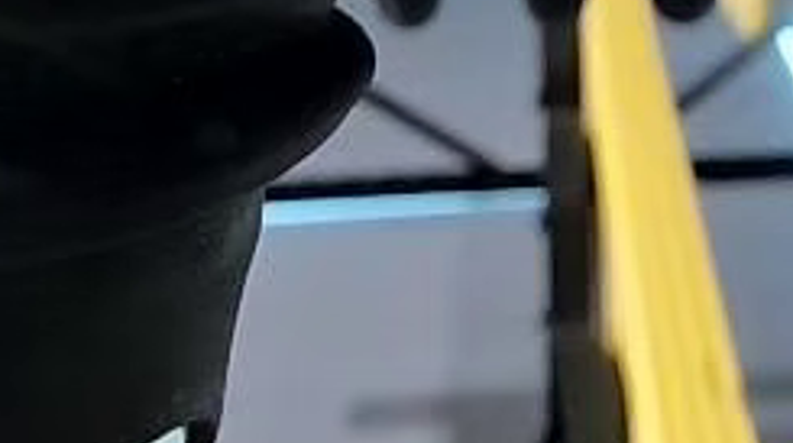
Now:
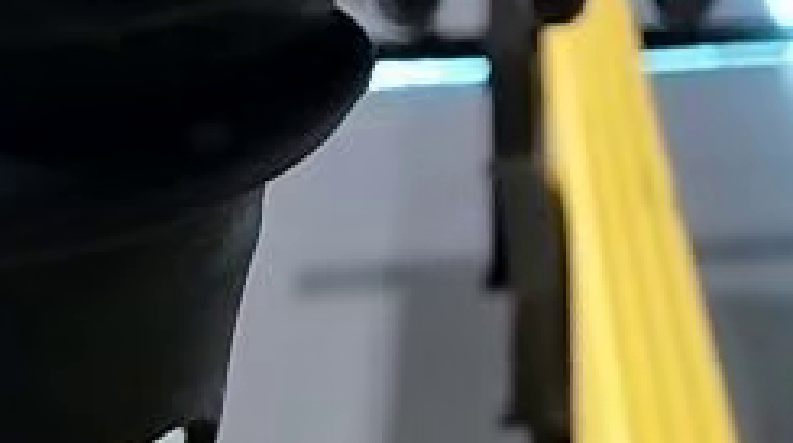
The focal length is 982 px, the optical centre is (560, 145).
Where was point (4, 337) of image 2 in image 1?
on the gripper
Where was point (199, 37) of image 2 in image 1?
on the gripper
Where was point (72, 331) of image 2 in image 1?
on the gripper
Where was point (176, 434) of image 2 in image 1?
on the gripper
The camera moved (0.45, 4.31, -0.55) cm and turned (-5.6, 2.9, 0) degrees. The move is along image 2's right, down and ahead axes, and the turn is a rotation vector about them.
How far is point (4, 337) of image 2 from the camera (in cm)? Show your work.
In image 1: it moves with the camera, so can't triangulate
Estimated depth ≈ 6.0 cm
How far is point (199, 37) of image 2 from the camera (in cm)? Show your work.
In image 1: it moves with the camera, so can't triangulate
Estimated depth ≈ 6.0 cm
